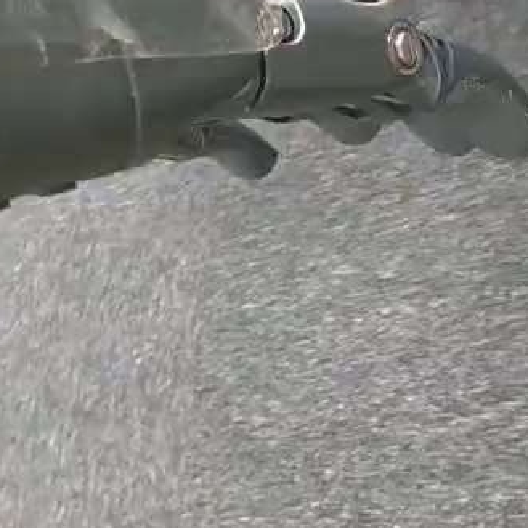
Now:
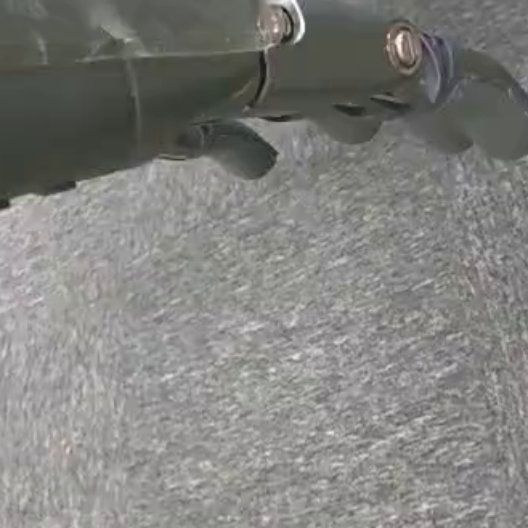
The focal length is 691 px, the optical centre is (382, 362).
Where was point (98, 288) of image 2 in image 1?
[190, 200]
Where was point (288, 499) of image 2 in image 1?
[354, 458]
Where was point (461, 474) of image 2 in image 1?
out of view
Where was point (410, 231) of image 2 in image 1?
out of view
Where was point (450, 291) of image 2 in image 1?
out of view
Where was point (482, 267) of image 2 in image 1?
out of view
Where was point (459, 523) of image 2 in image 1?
out of view
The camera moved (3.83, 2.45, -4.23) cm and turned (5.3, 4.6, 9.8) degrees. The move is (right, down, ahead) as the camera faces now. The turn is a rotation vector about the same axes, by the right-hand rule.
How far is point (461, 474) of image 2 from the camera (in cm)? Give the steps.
In image 1: out of view, so can't triangulate
Depth by eye: about 64.4 cm
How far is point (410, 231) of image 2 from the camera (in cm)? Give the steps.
In image 1: out of view, so can't triangulate
Depth by eye: about 75.4 cm
